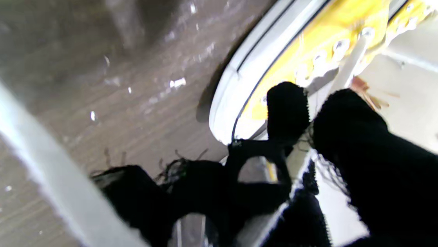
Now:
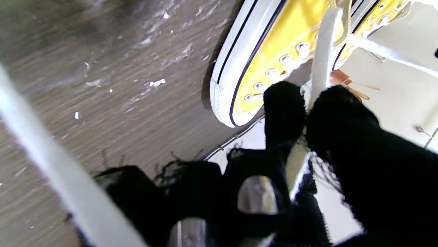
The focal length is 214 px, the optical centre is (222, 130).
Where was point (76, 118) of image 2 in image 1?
[92, 118]
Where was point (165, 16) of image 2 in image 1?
[192, 9]
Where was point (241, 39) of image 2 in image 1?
[269, 37]
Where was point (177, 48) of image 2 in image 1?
[201, 46]
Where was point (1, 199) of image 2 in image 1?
[10, 203]
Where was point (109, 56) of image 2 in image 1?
[130, 52]
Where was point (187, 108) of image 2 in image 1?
[205, 111]
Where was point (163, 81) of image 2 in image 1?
[183, 81]
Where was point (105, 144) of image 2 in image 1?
[120, 147]
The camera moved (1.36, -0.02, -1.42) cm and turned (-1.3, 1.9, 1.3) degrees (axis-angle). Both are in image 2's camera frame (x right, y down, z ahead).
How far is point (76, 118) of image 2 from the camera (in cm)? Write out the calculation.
Same point in image 1: (92, 118)
Lens distortion: small
Corrected for the turn = (92, 118) rotated by (1.3, -1.9, -1.3) degrees = (82, 116)
Disparity in x = 82 − 76 = 6 px, too small to triangulate
Depth by eye ≈ 15.4 cm
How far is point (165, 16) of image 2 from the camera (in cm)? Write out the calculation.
Same point in image 1: (192, 9)
Lens distortion: small
Corrected for the turn = (192, 9) rotated by (1.3, -1.9, -1.3) degrees = (181, 3)
Disparity in x = 181 − 165 = 16 px
Pixels from centre = 181 − 222 = -41 px
Depth = (focal length × move right − pixels from centre × move ahead) / disparity = (214 × 1.36 − (-41) × (-1.42)) / 16 = (291.04 − 58.22) / 16 = 232.82 / 16 = 14.6 cm
